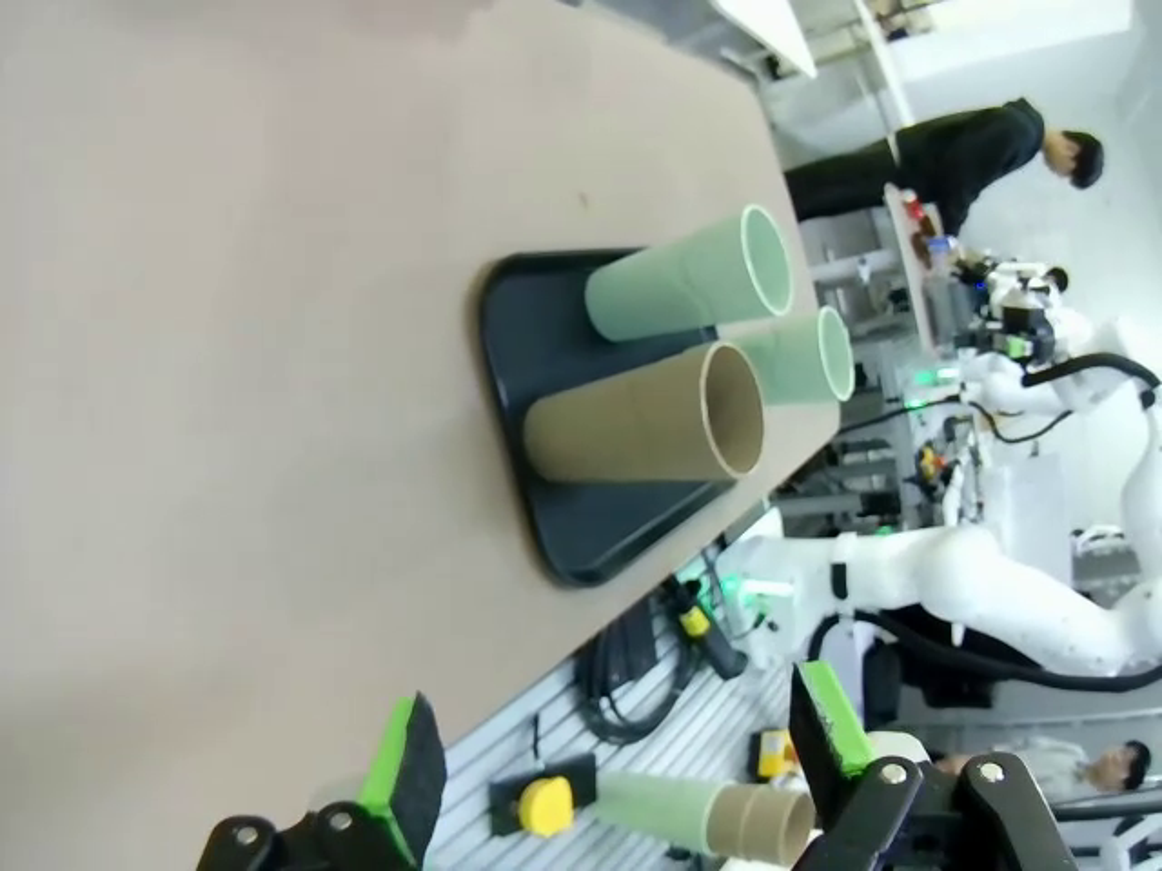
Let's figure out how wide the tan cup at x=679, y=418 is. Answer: 2.9 inches
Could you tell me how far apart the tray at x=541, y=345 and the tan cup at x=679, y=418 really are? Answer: 6.6 inches
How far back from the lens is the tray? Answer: 20.1 inches
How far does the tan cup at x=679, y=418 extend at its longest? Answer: 6.6 inches
